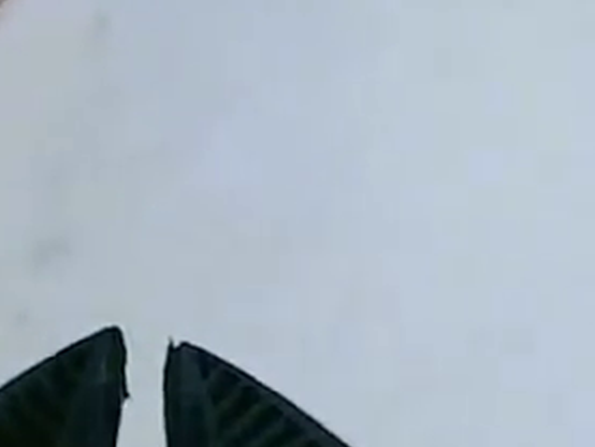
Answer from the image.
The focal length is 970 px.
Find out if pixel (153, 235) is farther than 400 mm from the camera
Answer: No.
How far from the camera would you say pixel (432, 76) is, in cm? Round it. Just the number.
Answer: 32
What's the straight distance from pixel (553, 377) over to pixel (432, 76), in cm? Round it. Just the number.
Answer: 10
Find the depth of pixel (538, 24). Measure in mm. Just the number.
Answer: 361
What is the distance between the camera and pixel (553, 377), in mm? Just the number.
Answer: 304
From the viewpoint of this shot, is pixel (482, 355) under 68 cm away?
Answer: Yes.
